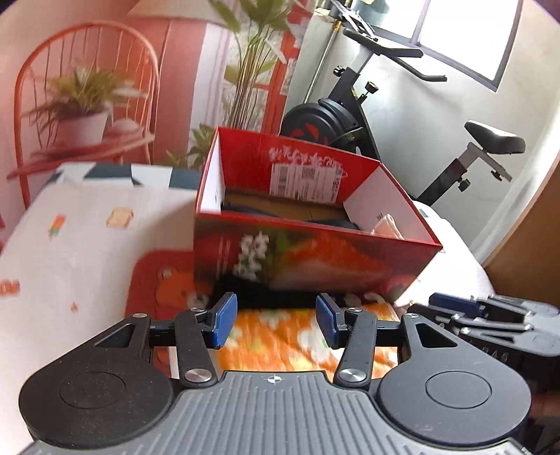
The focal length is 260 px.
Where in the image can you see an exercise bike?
(353, 115)

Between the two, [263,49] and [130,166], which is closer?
[130,166]

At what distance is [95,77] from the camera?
0.436 meters

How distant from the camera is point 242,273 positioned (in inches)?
11.23

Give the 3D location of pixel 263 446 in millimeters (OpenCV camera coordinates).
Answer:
(-2, 40, 38)

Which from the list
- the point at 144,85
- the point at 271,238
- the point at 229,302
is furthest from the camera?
the point at 144,85

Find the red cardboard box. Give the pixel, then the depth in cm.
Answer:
[315,266], 28.8 cm

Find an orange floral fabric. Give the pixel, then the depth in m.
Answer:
[280,343], 0.231 m

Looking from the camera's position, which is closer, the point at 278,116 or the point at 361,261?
the point at 361,261

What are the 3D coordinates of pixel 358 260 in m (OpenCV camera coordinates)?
(0.095, 0.027, 0.288)

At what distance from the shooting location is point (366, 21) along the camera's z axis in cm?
109.1

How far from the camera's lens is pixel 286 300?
0.988ft

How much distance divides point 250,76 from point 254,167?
498mm

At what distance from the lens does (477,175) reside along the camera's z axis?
88.9 centimetres

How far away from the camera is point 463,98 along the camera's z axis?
805 mm

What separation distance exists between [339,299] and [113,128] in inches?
27.09

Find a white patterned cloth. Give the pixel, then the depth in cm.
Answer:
(70, 252), 28.9 cm

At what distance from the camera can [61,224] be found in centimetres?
31.6

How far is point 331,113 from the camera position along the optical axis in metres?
1.051

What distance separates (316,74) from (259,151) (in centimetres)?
115.5

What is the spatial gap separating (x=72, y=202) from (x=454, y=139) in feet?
4.372
